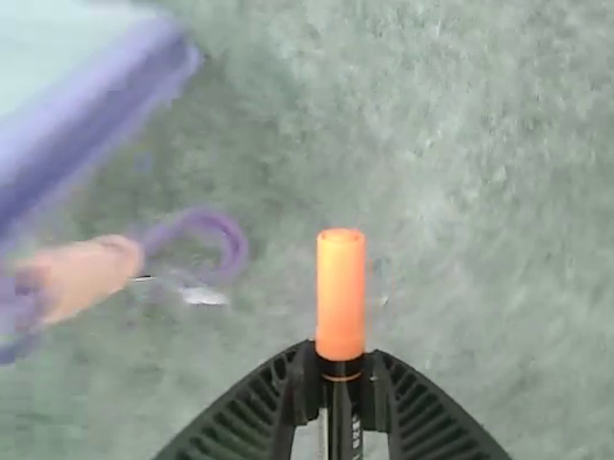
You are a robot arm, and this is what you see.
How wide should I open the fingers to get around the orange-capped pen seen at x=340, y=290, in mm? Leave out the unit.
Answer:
12
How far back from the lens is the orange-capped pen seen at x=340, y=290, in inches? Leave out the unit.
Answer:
4.8
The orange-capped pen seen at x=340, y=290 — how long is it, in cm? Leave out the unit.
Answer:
3.2
